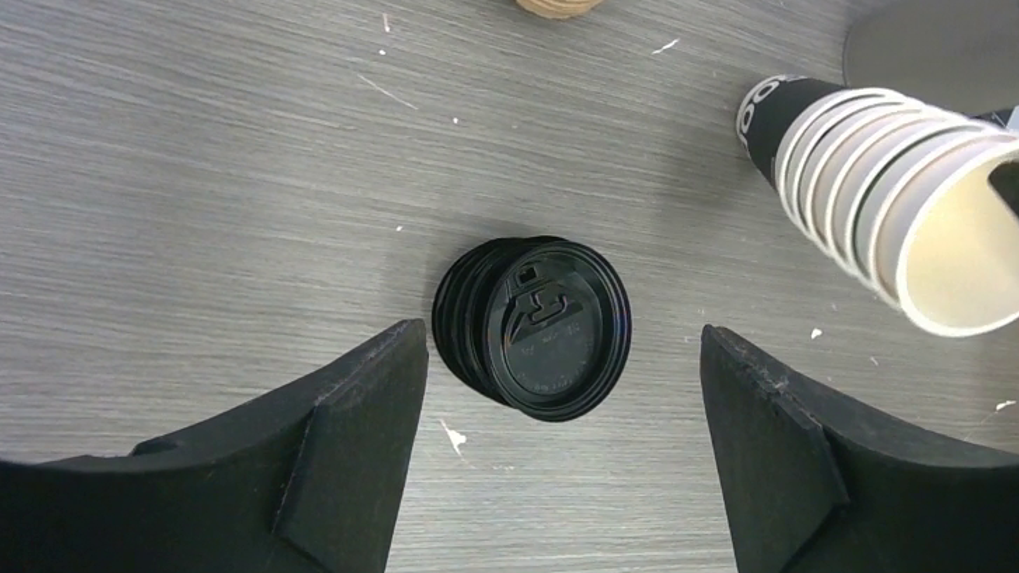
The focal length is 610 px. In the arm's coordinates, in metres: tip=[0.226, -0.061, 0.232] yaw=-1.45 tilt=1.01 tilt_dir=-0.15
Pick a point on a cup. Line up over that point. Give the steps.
Cup: pixel (962, 265)
Going straight down, the gripper lands at: (419, 319)
Gap right in the image ≈ 0.221 m
Gap up in the image ≈ 0.027 m
Image right, in the arm's axes = (cos(yaw), sin(yaw)) = (cos(-1.45), sin(-1.45)) = (0.121, -0.993)
Image up, in the arm's axes = (-sin(yaw), cos(yaw)) = (0.993, 0.121)
Move = gap right × image right + gap up × image up = 0.221 × (0.121, -0.993) + 0.027 × (0.993, 0.121) = (0.054, -0.216) m
New position = tip + move = (0.226, -0.061) + (0.054, -0.216) = (0.280, -0.277) m
Length of the move = √(0.054² + (-0.216)²) = 0.223 m
Already lined up (within 0.02 m)? 0.223 ≥ 0.02, so no
